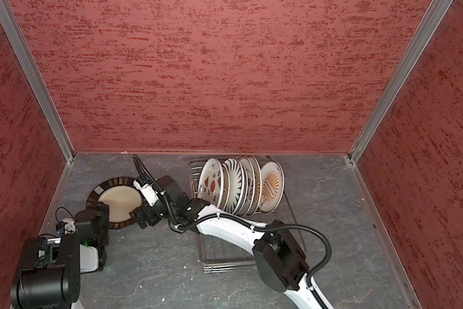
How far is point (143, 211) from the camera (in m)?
0.86
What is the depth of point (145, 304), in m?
0.86
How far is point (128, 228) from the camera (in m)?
1.02
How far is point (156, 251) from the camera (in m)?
0.96
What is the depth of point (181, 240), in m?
0.99
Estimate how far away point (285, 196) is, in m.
0.98
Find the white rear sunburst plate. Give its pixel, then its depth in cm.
(273, 181), 101.1 cm
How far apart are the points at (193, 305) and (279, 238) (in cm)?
36.2
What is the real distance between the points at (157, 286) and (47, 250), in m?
0.41
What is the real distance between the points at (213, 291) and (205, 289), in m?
0.03
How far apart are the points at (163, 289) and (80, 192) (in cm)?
49.9
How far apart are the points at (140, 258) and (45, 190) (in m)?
0.46
